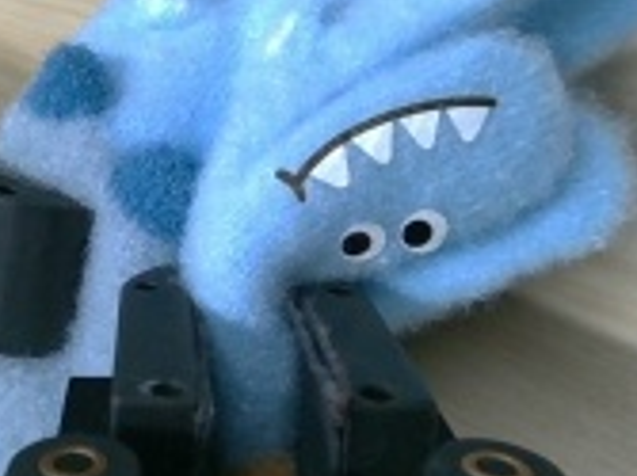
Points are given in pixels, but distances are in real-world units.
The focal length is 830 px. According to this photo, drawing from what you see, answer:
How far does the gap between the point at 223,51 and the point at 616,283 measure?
6.2 cm

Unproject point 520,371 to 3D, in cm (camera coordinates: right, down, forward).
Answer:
(2.7, 1.9, 12.2)

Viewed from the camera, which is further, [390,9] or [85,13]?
[85,13]

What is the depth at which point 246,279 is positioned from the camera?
0.287 feet

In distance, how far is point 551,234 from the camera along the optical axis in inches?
3.54

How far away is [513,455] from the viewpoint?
0.07m

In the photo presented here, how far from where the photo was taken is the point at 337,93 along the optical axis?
0.289 ft

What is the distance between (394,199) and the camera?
86mm

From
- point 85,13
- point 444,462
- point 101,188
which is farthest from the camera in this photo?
point 85,13

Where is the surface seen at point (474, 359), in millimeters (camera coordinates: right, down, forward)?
(22, 18, 126)

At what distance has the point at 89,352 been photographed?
4.42 inches

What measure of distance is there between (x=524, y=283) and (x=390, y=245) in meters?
0.04

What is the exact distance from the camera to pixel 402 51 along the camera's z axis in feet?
0.29

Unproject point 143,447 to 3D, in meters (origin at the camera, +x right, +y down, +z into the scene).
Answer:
(-0.015, 0.018, 0.068)

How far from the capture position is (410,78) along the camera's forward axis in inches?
3.33

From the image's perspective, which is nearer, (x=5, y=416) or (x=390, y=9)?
(x=390, y=9)

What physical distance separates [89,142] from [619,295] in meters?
0.07

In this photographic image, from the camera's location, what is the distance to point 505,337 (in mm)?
125

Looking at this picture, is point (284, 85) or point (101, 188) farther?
point (101, 188)

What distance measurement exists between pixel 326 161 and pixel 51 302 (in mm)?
50

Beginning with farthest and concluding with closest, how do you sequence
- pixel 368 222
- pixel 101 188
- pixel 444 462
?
pixel 101 188
pixel 368 222
pixel 444 462
